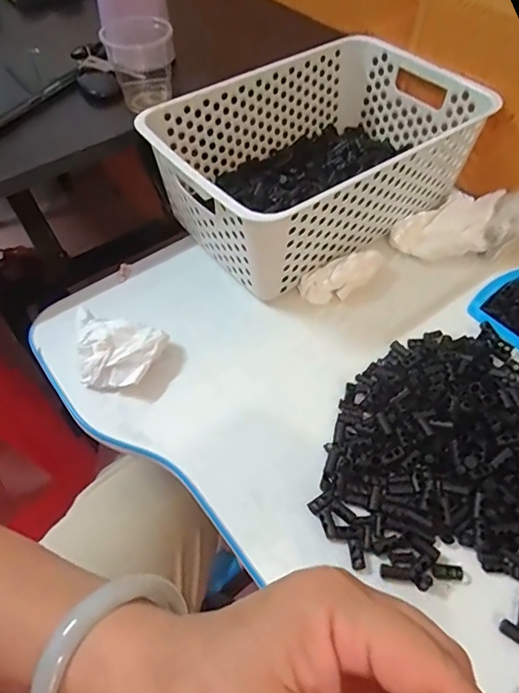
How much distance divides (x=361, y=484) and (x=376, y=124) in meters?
0.461

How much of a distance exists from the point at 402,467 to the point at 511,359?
0.490 feet

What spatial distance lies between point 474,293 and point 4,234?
58.74 inches

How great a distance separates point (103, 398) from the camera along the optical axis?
1.332ft

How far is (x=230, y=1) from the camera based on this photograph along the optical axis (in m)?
0.745

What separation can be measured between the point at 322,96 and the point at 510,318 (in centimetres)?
34.2

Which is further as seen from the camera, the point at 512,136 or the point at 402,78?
the point at 402,78

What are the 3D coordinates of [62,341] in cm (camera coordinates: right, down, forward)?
(-17.7, -0.4, 43.4)

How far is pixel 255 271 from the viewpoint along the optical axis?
17.11 inches

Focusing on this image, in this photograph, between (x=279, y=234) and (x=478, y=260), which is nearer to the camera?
(x=279, y=234)

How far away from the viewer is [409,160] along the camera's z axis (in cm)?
42.8

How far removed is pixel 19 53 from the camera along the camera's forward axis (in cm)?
60.5

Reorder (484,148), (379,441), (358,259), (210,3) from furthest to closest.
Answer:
(210,3), (484,148), (358,259), (379,441)

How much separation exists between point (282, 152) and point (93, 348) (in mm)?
335

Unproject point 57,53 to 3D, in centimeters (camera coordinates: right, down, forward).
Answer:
(-26.2, -38.0, 62.8)

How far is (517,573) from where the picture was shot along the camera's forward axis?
0.315 metres

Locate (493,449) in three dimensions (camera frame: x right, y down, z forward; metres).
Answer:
(0.170, 0.075, 0.353)

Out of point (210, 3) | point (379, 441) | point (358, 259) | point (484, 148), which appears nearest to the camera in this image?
point (379, 441)

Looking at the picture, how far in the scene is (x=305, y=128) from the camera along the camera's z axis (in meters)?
0.595

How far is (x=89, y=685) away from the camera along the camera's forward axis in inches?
7.01

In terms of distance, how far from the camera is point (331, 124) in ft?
2.011

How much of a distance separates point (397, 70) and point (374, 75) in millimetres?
29

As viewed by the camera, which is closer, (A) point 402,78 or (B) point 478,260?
(B) point 478,260
